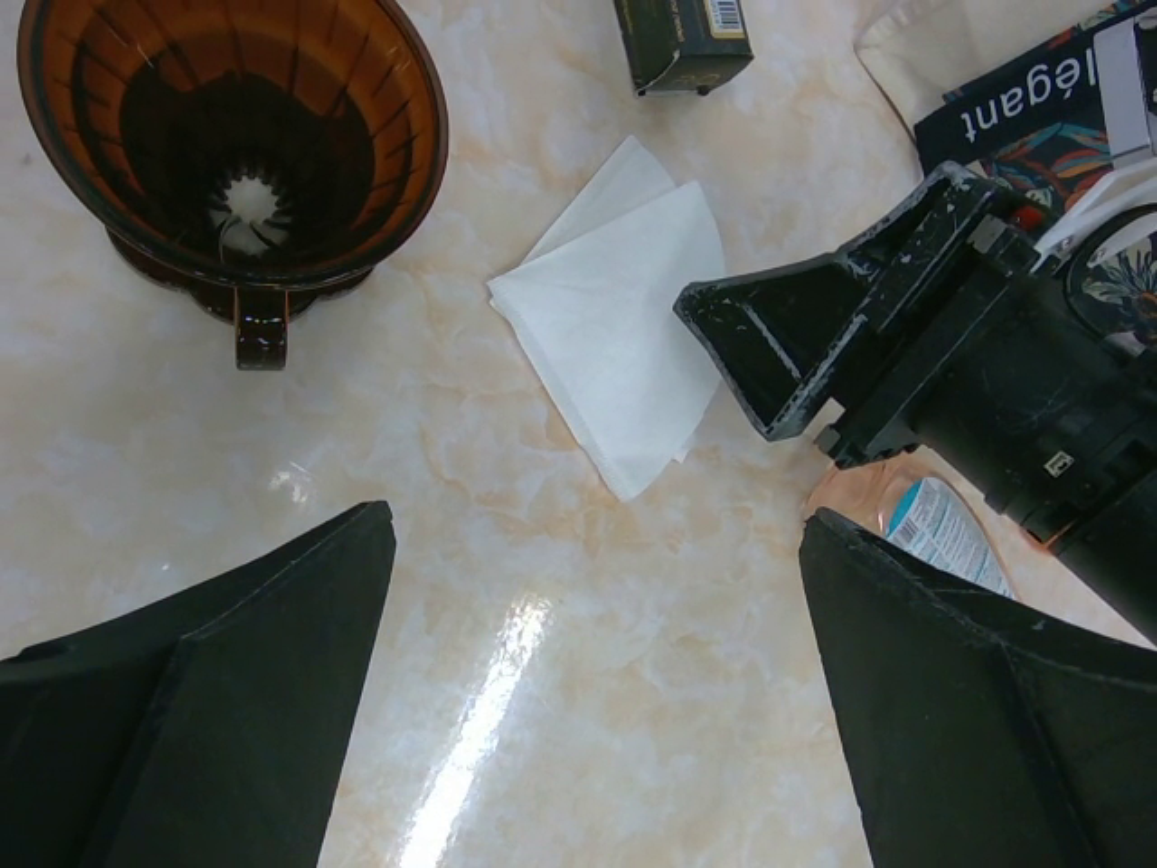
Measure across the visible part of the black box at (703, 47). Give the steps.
Actual size ≈ 5.9 cm
Edge pixels: (626, 47), (751, 47)
Size in pixels = 751 - 626 = 125 px
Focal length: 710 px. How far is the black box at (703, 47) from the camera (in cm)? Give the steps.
Depth = focal length × actual size / size in pixels = 710 × 5.9 / 125 = 33.5 cm
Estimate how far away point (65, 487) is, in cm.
23.4
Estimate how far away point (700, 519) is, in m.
0.348
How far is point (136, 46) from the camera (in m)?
0.200
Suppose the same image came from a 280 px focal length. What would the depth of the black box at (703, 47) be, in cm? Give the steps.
Depth = focal length × actual size / size in pixels = 280 × 5.9 / 125 = 13.2 cm
